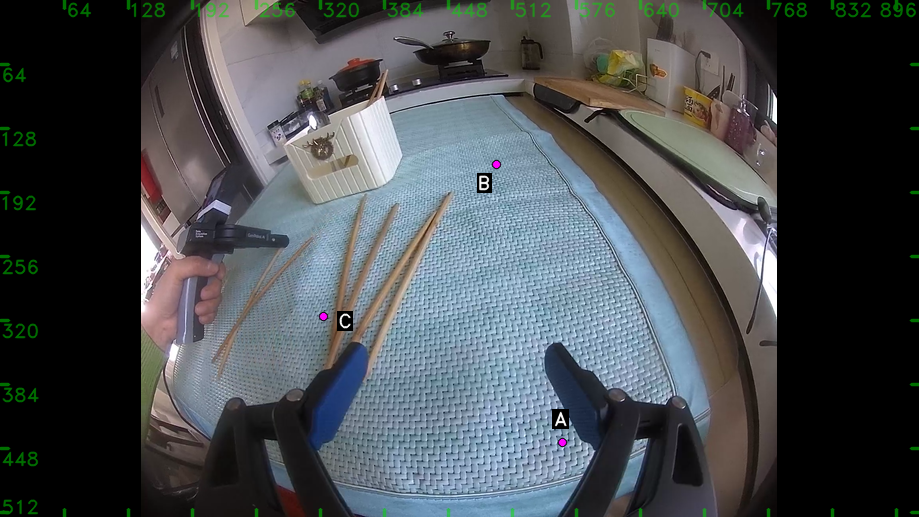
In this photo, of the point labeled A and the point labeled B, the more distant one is the point labeled B.
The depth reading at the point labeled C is 22 centimeters.
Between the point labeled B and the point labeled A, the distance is 35 centimeters.
